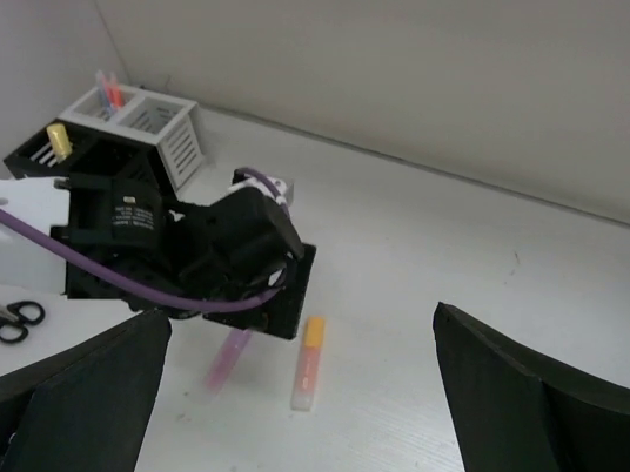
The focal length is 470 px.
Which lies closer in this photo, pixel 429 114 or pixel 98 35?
pixel 429 114

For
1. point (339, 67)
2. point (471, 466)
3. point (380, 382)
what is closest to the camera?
point (471, 466)

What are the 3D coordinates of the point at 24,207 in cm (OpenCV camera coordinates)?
(-17.8, -1.8, 28.3)

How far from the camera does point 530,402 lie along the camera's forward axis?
80 mm

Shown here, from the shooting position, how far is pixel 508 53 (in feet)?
2.000

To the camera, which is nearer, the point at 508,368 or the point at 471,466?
the point at 508,368

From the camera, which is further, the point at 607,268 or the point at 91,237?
the point at 607,268

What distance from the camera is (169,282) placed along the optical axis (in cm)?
31.4

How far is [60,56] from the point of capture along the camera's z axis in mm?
887

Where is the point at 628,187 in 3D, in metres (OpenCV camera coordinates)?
(0.443, -0.069, 0.653)

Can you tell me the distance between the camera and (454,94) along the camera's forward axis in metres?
0.686

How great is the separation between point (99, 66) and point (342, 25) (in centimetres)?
55.8

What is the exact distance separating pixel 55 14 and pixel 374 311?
0.790 metres

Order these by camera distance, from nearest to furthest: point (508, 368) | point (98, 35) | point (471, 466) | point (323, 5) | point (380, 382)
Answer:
1. point (508, 368)
2. point (471, 466)
3. point (380, 382)
4. point (323, 5)
5. point (98, 35)

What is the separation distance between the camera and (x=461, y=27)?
616 mm

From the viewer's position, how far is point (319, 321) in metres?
0.585

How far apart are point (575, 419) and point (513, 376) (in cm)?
2.1

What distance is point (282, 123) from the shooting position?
895mm

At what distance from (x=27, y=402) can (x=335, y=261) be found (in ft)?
1.930

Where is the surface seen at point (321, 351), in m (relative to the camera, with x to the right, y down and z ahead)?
(0.008, 0.144, 0.570)

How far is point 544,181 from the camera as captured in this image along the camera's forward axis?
71.1cm

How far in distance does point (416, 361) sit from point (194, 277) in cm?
33.0

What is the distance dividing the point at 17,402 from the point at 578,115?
0.702 m
